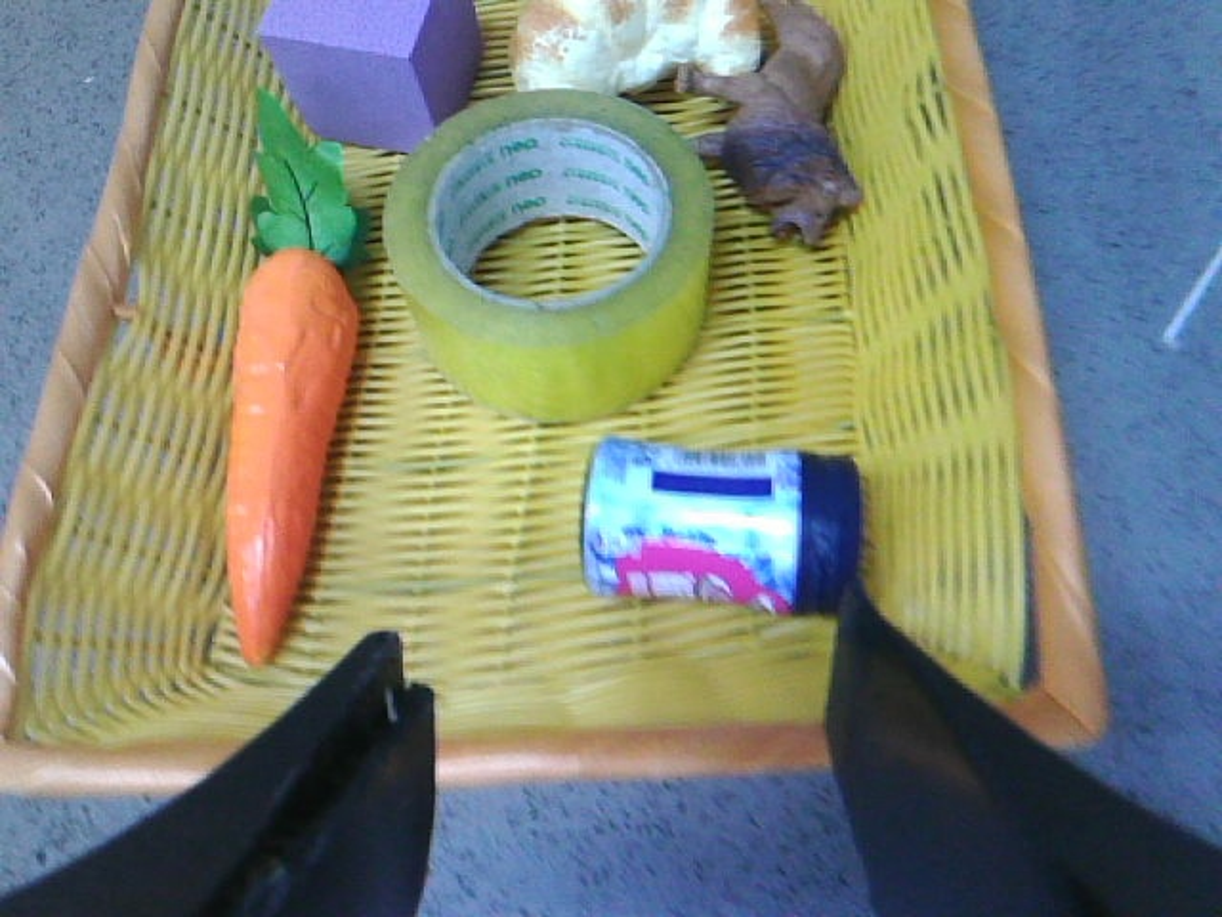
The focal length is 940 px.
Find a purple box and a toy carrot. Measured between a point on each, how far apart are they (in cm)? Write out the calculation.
Purple box: at (375, 71), depth ≈ 34.7 cm
Toy carrot: at (298, 316), depth ≈ 32.4 cm
Gap across the image ≈ 9.5 cm
Depth gap = 34.7 - 32.4 = 2.3 cm
Straight-line distance = √(gap across the image² + depth gap²) = √(9.5² + 2.3²) = 9.8 cm
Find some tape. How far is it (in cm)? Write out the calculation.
Position in the image: (545, 153)
Edge pixels: (548, 90), (548, 421)
Size in the image = 421 - 90 = 331 px
Physical size ≈ 12.0 cm
Distance = focal length · physical size / size in the image = 940 · 12.0 / 331 = 34.1 cm
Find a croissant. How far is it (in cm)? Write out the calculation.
Position in the image: (600, 46)
Edge pixels: (510, 47), (760, 47)
Size in the image = 760 - 510 = 250 px
Physical size ≈ 9.6 cm
Distance = focal length · physical size / size in the image = 940 · 9.6 / 250 = 36.1 cm
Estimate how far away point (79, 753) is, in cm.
23.5
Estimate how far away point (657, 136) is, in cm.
32.8
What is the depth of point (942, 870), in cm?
8.2
